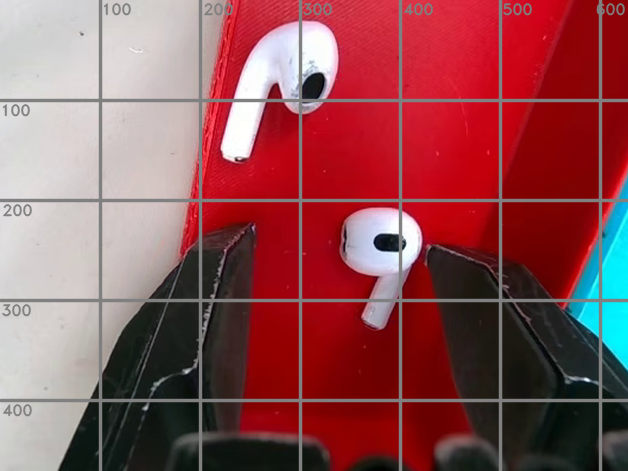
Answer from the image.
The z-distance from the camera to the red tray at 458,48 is 10.0 centimetres.
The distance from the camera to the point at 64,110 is 8.8 centimetres.
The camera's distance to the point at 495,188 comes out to 11.3 centimetres.
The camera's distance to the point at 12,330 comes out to 10.1 centimetres.
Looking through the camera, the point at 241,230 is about 10.0 centimetres away.
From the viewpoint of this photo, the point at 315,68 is 8.2 centimetres away.
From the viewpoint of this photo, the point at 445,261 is 10.0 centimetres away.
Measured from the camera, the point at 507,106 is 10.7 centimetres away.
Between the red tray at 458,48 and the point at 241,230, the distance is 6.1 centimetres.
